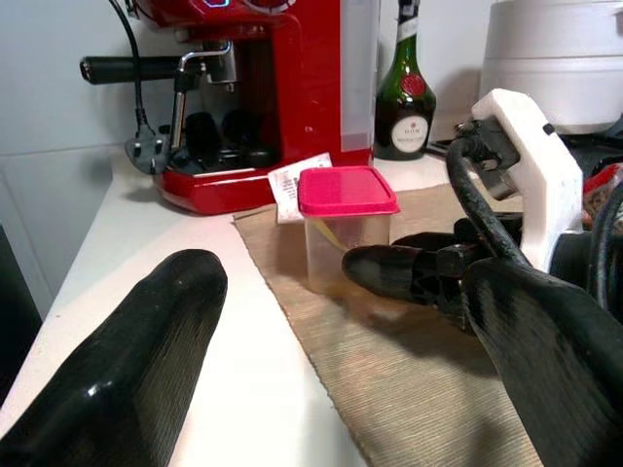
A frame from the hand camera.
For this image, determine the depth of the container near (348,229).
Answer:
About 25.2 centimetres
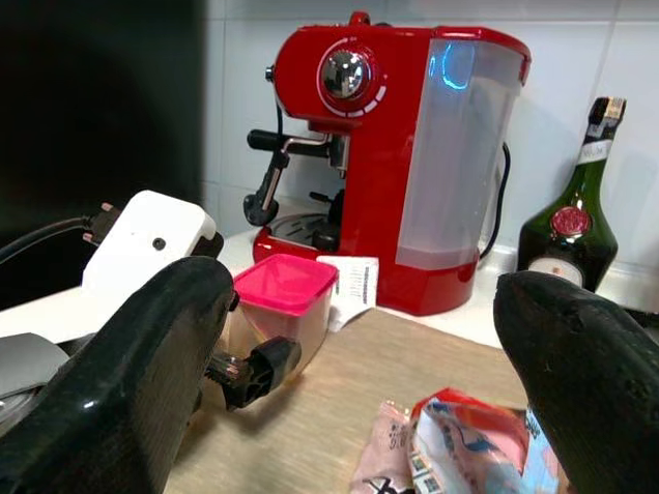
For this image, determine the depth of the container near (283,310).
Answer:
About 28.2 centimetres
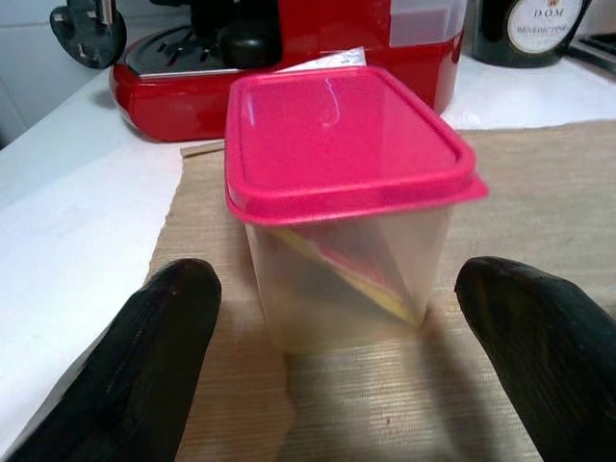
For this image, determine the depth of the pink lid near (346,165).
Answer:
About 9.9 centimetres
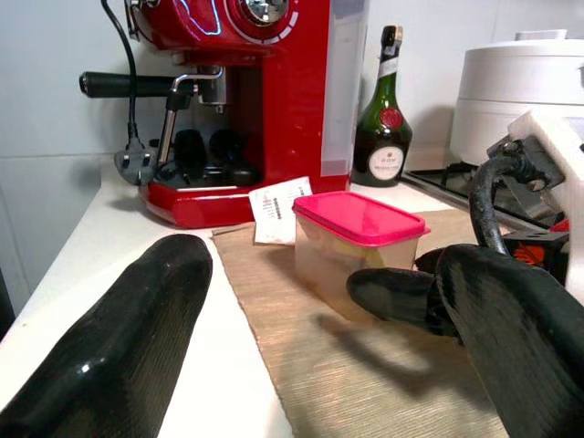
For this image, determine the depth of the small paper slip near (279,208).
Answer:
About 42.1 centimetres
